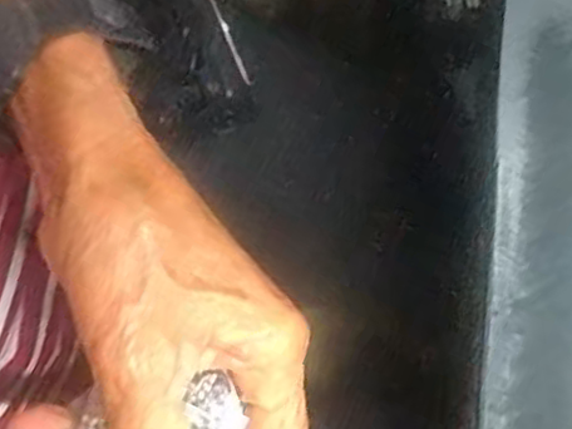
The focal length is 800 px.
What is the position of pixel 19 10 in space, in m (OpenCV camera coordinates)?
(-0.077, -0.060, 0.237)

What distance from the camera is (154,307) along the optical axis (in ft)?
0.720

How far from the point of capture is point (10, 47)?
0.785 ft

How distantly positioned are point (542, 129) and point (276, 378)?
0.398 feet

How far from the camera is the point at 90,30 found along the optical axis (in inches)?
9.59

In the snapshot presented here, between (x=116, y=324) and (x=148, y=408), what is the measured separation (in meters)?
0.024

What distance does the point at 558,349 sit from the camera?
25.9cm

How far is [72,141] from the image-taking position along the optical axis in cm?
22.5

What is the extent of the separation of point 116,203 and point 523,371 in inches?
5.49

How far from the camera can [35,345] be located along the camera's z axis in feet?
1.065

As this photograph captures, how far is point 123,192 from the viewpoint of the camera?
22.0cm

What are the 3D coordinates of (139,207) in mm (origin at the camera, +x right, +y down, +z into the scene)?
(-38, -2, 220)

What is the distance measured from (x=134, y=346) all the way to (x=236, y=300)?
0.100 feet

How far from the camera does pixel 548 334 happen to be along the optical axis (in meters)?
0.260

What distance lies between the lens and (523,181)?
265mm

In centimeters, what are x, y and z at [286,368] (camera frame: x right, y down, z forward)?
(0.1, 4.3, 23.8)

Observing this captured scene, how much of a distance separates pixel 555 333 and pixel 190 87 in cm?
14.7
